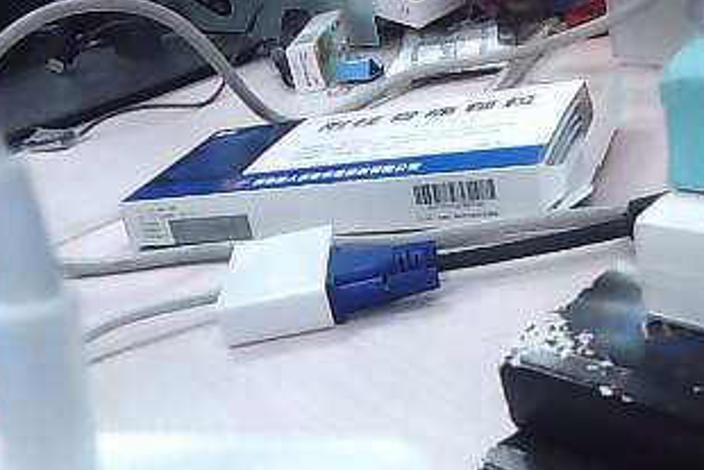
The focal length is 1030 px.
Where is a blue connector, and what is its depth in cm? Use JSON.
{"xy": [366, 273], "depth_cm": 35.0}
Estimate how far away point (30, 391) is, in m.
0.071
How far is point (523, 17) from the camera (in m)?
0.626
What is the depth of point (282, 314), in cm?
34.9
